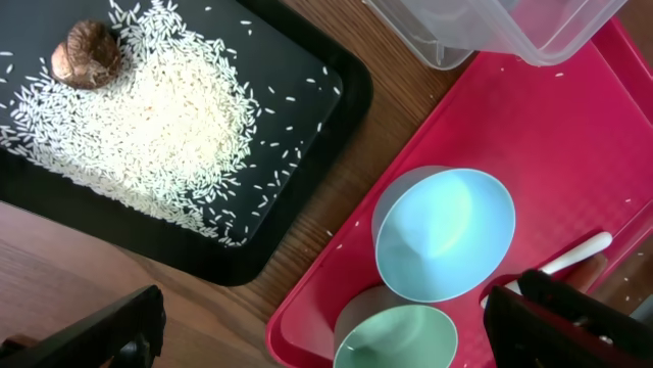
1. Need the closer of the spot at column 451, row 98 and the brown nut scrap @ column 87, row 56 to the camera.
The brown nut scrap @ column 87, row 56
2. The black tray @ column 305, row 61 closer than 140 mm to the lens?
No
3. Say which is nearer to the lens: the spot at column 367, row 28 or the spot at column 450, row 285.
The spot at column 367, row 28
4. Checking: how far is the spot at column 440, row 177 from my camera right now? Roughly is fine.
290 mm
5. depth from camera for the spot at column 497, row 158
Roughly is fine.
299 mm
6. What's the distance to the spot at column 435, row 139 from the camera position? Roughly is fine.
280 mm
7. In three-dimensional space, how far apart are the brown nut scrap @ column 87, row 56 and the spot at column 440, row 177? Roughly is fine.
265 mm
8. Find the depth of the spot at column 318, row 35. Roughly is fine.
222 mm
